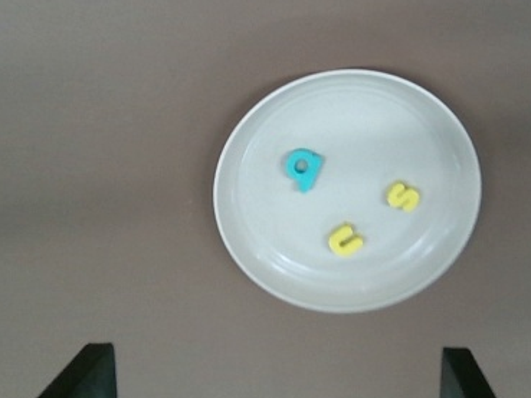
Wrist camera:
* **finger alignment to the beige plate at [433, 132]:** 97 millimetres to the right, 49 millimetres up
